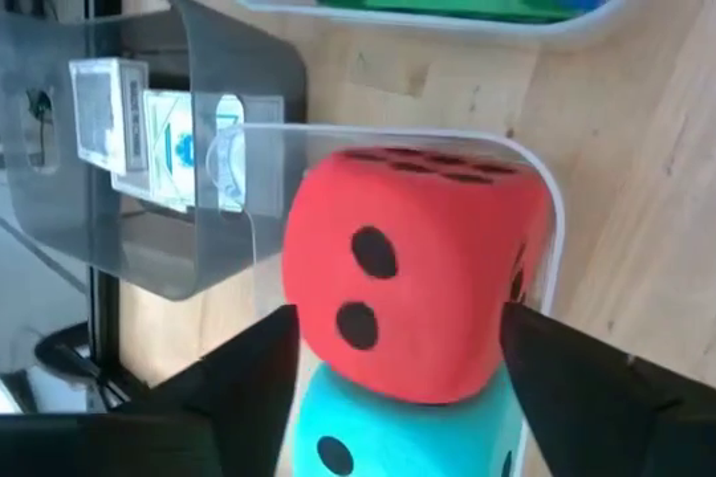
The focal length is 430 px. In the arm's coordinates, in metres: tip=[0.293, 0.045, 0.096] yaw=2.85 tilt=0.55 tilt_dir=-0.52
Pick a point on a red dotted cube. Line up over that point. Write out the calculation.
Red dotted cube: pixel (420, 286)
Going straight down, the gripper lands at: (429, 291)
Error right in the picture ≈ -0.002 m
Error up in the picture ≈ 0.001 m
Picture right, in the arm's axes = (cos(yaw), sin(yaw)) = (cos(2.85), sin(2.85)) = (-0.958, 0.287)
Picture up, in the arm's axes = (-sin(yaw), cos(yaw)) = (-0.287, -0.958)
Move = error right × picture right + error up × picture up = -0.002 × (-0.958, 0.287) + 0.001 × (-0.287, -0.958) = (0.002, -0.002) m
Goal = tip + move = (0.293, 0.045) + (0.002, -0.002) = (0.295, 0.043) m
Distance to move = √(0.002² + (-0.002)²) = 0.003 m
Already lined up (within 0.02 m)? 0.003 < 0.02, so yes
